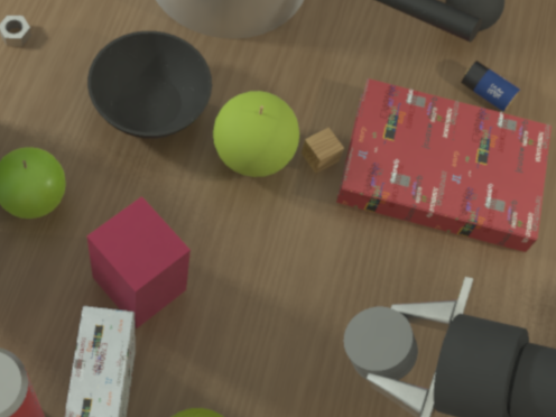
<question>How much is the distance from the bowl seen at (149, 84) to the point at (260, 317)?
Options: 50.7 centimetres | 24.9 centimetres</question>
<answer>24.9 centimetres</answer>
<question>How far off is the nut seen at (12, 24) from whoever took this picture?
Options: 143.1 centimetres | 90.3 centimetres</question>
<answer>90.3 centimetres</answer>
<question>camera to the point at (490, 235) longer than camera to the block seen at (139, 260)?
Options: No | Yes</question>
<answer>Yes</answer>
<question>How much distance separates the camera from the bowl seen at (149, 84)?
Options: 89.5 centimetres | 175.9 centimetres</question>
<answer>89.5 centimetres</answer>
<question>hey which is further back, the point at (457, 378) or the point at (260, 317)
Options: the point at (457, 378) | the point at (260, 317)</question>
<answer>the point at (260, 317)</answer>
<question>So how far away from us is the point at (492, 7) in this picture?
Options: 19.4 centimetres | 92.9 centimetres | 42.5 centimetres | 8.9 centimetres</question>
<answer>92.9 centimetres</answer>
